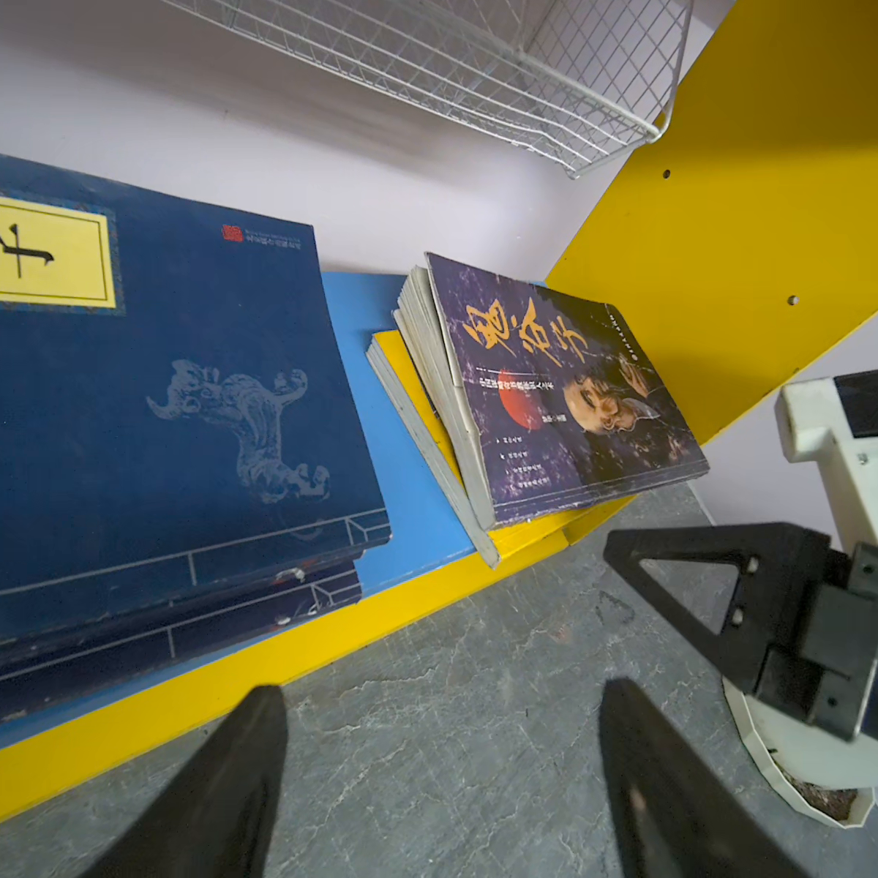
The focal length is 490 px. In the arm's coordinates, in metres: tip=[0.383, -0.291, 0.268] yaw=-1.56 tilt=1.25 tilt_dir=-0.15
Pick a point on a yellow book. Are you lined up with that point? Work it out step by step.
Yellow book: at (391, 357)
Going straight down, the gripper lands at: (224, 854)
Gap right in the picture ≈ 0.016 m
Gap up in the picture ≈ 0.207 m
Picture right, in the arm's axes = (cos(yaw), sin(yaw)) = (cos(-1.56), sin(-1.56)) = (0.011, -1.000)
Picture up, in the arm's axes = (-sin(yaw), cos(yaw)) = (1.000, 0.011)
Move = gap right × picture right + gap up × picture up = 0.016 × (0.011, -1.000) + 0.207 × (1.000, 0.011) = (0.207, -0.014) m
Goal = tip + move = (0.383, -0.291) + (0.207, -0.014) = (0.590, -0.305) m
Length of the move = √(0.207² + (-0.014)²) = 0.207 m
Lined up (within 0.02 m)? 0.207 ≥ 0.02, so no
